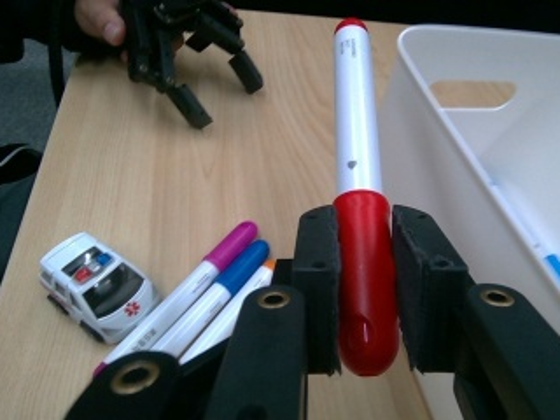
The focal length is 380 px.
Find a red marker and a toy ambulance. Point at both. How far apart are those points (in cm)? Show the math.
Red marker: pixel (370, 331), depth: about 8.5 cm
Toy ambulance: pixel (102, 291), depth: about 21.1 cm
Gap in the image plane: about 13.8 cm
Depth gap = 21.1 - 8.5 = 12.6 cm
Total distance = sqrt(gap in the image plane^2 + depth gap^2) = sqrt(13.8^2 + 12.6^2) = 18.7 cm
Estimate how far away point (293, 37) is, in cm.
50.0
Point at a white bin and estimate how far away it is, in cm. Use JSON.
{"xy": [557, 172], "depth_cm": 31.5}
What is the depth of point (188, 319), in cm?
22.7
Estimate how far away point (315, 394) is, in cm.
22.8
